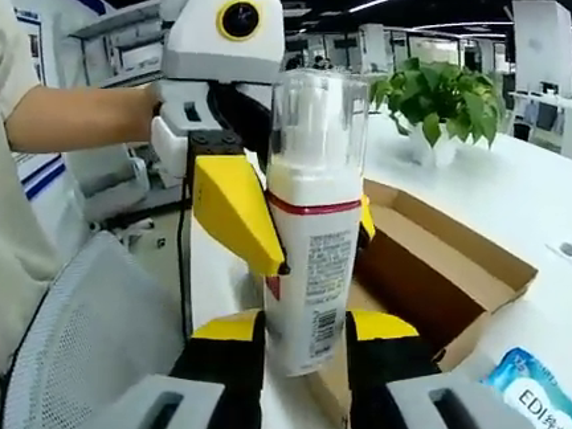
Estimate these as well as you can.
Tell me the distance between the camera and the potted plant. Report lengths in metres. 0.589 metres
Depth to the white bottle, please. Report lengths in metres. 0.082 metres
For my lab report, what is the width of the white bottle in metres? 0.026 metres
Report the point-to-point distance between the white bottle seen at x=309, y=261 and the potted plant seen at x=434, y=102. Report lengths in metres. 0.635 metres
